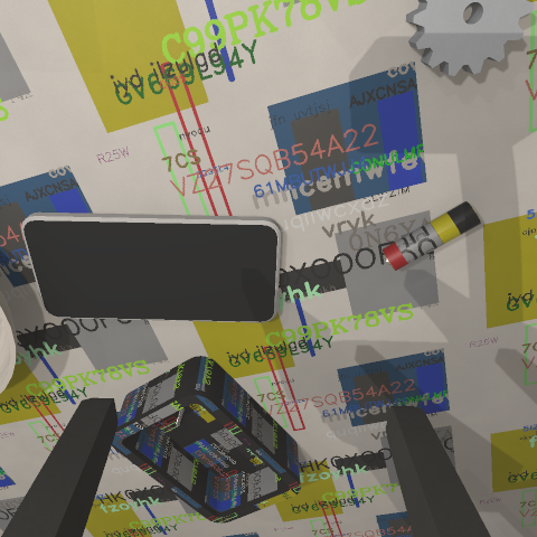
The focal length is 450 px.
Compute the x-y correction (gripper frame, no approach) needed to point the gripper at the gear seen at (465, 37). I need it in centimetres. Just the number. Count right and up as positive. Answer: (8.9, 7.3)
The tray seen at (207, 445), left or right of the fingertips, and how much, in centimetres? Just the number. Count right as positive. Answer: -3.7
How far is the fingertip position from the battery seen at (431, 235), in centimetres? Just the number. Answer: 17.1
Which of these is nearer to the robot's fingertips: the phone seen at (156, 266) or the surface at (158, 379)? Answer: phone seen at (156, 266)
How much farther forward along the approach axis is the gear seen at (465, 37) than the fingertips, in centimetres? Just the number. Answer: 14.2
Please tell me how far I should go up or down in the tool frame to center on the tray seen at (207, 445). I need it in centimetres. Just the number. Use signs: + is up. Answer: -20.9
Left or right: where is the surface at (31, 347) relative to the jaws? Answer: left
